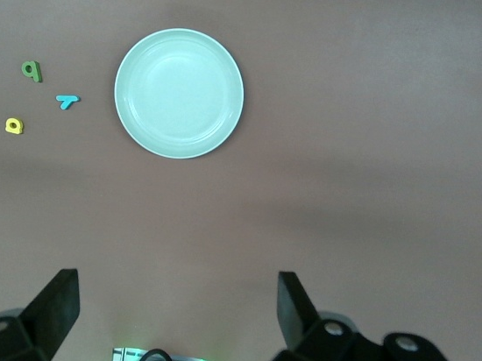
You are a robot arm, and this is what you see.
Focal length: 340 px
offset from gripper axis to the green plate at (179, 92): Left by 2.5 cm; up by 11.6 cm
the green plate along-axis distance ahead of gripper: 39.4 cm
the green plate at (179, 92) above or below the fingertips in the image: Above
